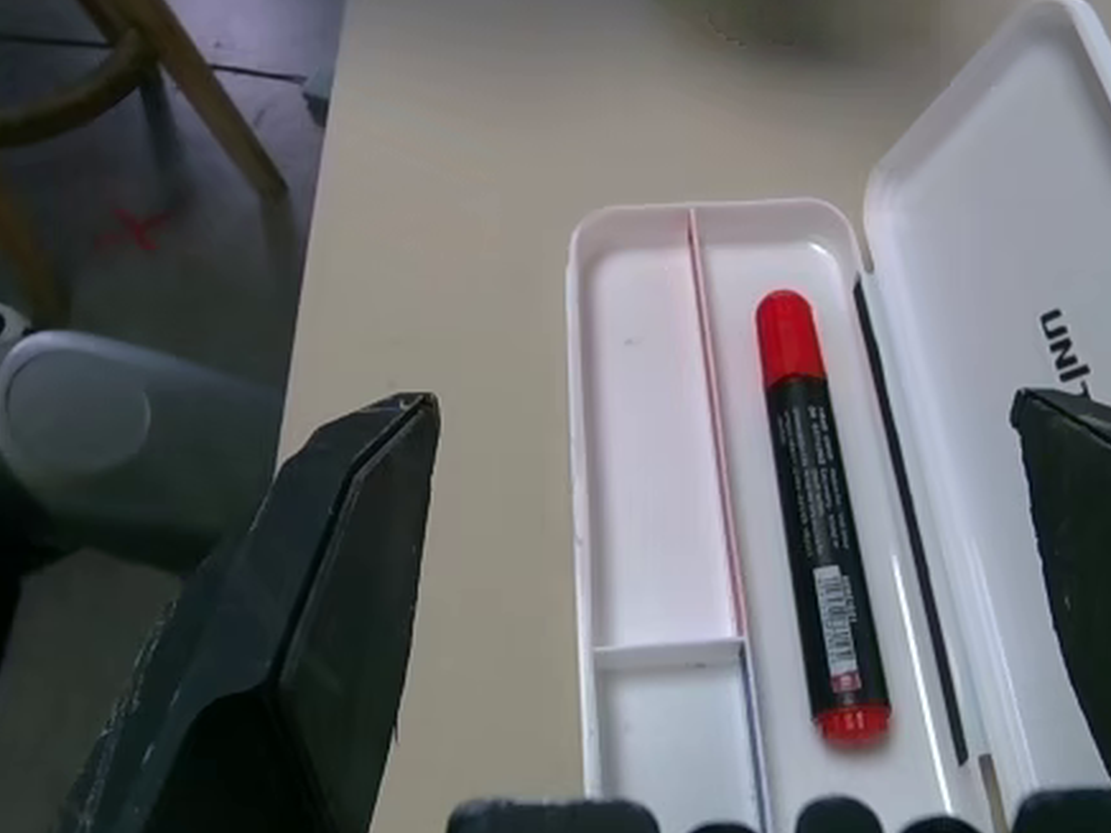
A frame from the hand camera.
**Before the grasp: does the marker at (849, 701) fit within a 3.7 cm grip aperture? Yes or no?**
Yes.

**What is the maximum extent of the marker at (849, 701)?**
12.4 cm.

